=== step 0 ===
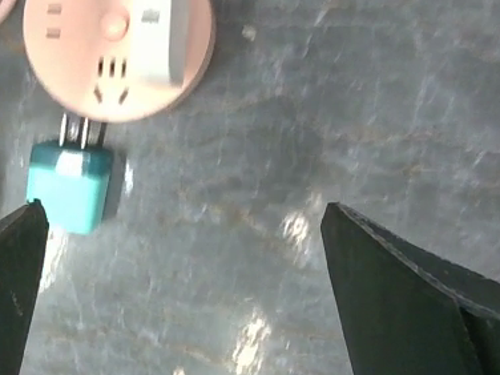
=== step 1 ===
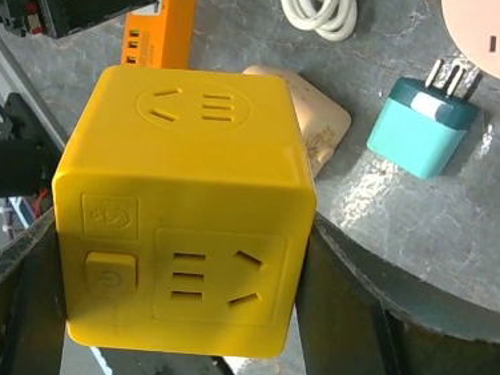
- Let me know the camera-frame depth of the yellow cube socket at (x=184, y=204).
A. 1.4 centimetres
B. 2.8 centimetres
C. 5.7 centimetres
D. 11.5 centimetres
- D.
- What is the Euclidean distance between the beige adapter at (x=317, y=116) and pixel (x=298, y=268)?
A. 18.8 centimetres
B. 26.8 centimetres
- A.
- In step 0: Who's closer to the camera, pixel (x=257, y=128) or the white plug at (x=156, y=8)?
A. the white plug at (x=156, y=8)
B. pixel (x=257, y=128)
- A.
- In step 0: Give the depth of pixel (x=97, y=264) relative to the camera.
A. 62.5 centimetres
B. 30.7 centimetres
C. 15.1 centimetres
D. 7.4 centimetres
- B.
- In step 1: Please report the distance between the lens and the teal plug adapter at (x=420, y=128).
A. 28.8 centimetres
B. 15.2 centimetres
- A.
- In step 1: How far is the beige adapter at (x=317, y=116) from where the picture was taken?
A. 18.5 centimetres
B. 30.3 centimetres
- B.
